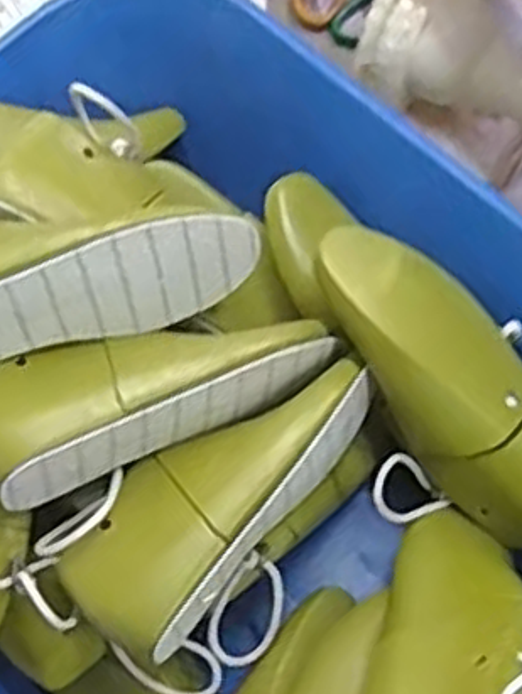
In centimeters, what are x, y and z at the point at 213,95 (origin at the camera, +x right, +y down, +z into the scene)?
(-3.5, -18.4, 76.7)

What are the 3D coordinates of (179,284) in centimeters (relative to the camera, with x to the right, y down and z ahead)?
(-4.9, -3.6, 61.4)

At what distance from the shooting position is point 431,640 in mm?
557

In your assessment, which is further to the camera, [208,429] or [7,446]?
[208,429]

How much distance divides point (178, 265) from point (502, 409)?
0.711 feet

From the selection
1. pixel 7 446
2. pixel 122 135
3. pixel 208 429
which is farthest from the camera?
pixel 122 135

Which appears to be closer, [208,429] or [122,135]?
[208,429]

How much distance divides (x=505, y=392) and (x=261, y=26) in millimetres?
315

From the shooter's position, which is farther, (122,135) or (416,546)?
(122,135)

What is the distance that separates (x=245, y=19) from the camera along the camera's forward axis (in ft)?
2.40

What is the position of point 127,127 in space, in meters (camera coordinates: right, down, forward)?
(-0.094, -0.152, 0.721)

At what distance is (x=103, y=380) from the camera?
586 millimetres

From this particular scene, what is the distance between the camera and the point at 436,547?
0.63 metres

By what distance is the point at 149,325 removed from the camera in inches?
24.59

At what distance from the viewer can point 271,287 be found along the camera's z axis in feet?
2.34

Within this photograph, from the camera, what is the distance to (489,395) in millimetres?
606

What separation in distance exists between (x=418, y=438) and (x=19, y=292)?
0.847 feet

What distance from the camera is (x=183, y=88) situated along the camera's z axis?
2.518ft

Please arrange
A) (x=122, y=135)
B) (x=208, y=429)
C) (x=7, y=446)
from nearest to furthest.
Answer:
(x=7, y=446) → (x=208, y=429) → (x=122, y=135)

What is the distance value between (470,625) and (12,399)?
0.30m

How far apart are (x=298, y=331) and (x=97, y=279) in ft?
0.42

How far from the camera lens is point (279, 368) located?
0.62 m

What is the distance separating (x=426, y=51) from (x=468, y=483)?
28.9 centimetres
